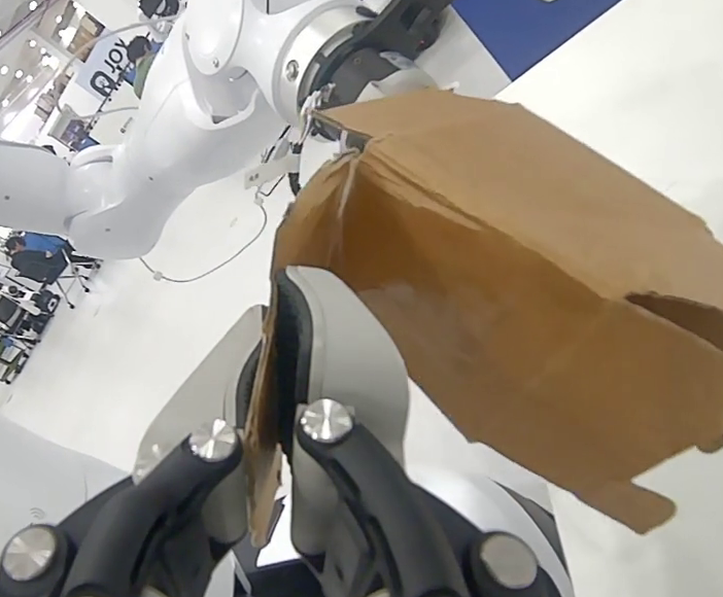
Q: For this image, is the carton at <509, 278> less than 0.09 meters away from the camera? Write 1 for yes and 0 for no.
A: 0
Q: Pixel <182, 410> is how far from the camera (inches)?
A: 3.6
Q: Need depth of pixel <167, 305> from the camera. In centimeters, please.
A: 283.5
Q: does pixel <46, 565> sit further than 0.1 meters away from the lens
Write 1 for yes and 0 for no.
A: 0
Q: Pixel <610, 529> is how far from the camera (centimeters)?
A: 33.4
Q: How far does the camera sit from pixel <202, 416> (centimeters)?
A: 9.1
